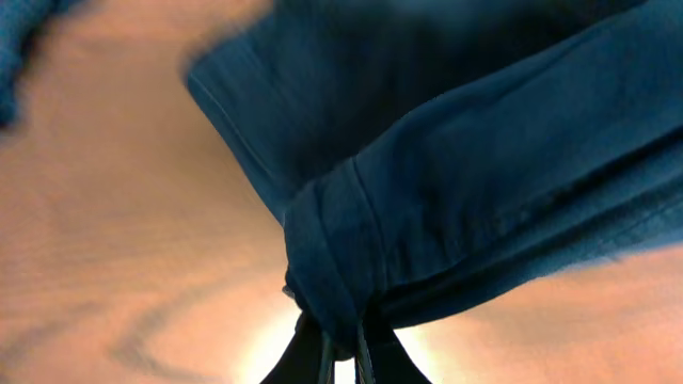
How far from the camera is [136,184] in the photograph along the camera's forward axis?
0.24 meters

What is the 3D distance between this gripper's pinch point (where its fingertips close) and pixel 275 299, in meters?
0.15

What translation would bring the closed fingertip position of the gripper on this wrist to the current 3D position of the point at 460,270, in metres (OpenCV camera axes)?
(0.063, 0.008, 0.090)

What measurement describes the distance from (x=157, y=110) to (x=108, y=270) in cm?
11.5

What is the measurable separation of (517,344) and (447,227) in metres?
0.11

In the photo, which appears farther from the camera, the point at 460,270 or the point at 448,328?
the point at 448,328

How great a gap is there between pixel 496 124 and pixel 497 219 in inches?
2.19

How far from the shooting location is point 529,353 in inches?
9.28

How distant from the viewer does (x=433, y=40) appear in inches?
9.87

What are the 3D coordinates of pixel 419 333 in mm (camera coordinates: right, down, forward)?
(52, 96, 235)

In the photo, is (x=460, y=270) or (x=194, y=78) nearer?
(x=460, y=270)

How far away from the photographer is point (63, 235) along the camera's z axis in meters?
0.23

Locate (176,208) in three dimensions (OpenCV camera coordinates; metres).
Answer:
(-0.115, 0.011, 0.238)

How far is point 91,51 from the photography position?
247 mm

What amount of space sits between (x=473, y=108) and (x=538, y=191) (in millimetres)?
61

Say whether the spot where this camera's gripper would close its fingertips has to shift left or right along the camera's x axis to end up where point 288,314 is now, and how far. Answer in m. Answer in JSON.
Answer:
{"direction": "left", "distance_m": 0.036}

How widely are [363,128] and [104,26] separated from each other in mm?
203

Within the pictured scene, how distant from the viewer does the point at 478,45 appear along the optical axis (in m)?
0.25

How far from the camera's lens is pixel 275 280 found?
0.23 m

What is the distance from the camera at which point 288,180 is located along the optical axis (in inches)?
9.29

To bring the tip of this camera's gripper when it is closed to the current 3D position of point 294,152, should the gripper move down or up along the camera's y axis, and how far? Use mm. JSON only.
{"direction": "up", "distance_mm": 62}

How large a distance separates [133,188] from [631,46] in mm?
324

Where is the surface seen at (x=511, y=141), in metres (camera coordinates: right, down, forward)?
(0.096, -0.029, 0.197)

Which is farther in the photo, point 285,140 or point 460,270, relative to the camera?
point 285,140

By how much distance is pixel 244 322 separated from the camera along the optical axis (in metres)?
0.23
